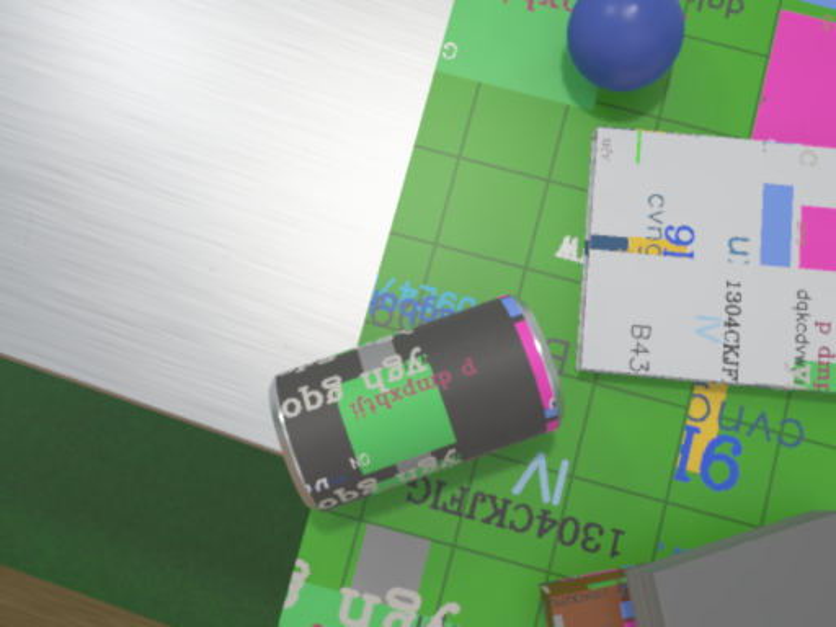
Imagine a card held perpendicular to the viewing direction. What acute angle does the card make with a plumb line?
82 deg.

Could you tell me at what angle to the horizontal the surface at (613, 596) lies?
0 deg.

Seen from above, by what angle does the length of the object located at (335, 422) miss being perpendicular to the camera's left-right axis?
72 deg.

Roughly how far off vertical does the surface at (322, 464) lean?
67 deg.

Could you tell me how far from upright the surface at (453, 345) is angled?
59 deg.

